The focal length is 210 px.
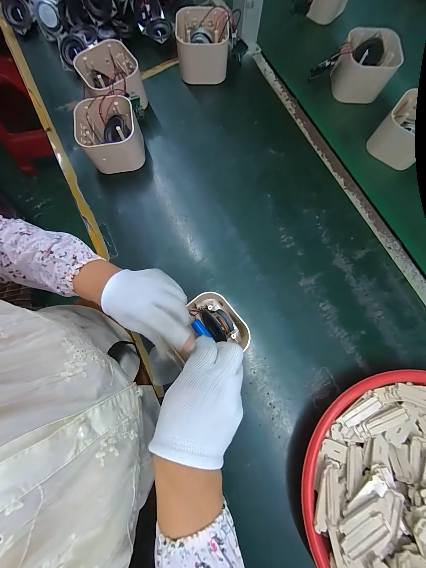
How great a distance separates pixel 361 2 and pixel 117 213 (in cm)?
70.6

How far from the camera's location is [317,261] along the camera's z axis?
339 millimetres

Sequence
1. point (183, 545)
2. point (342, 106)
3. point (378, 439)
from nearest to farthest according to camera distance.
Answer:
1. point (183, 545)
2. point (378, 439)
3. point (342, 106)

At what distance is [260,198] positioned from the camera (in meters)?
0.362

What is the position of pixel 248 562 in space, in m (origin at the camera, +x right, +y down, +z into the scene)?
(0.043, 0.346, 0.267)

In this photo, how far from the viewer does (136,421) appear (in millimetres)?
244

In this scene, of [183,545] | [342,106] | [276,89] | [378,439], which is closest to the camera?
[183,545]

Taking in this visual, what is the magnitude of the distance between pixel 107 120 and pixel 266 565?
2.172ft

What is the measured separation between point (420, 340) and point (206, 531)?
36.0 cm

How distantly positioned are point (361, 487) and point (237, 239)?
1.183 ft

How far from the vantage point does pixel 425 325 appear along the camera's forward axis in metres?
0.320

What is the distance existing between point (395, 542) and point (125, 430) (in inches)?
12.79

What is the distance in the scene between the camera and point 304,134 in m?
0.387

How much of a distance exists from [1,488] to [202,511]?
0.146 m

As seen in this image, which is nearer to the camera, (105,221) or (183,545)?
(183,545)

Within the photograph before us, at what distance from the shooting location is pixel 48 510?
0.152 metres

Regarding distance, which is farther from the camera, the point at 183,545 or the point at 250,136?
the point at 250,136

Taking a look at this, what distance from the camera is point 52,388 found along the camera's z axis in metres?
0.187

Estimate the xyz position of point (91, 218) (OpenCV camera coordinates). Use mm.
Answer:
(-202, -109, 357)

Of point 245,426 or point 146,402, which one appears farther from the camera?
point 146,402

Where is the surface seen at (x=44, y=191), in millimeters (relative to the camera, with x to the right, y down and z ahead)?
(-879, -481, 1120)

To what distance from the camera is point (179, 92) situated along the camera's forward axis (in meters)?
0.407

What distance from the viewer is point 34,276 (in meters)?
0.293
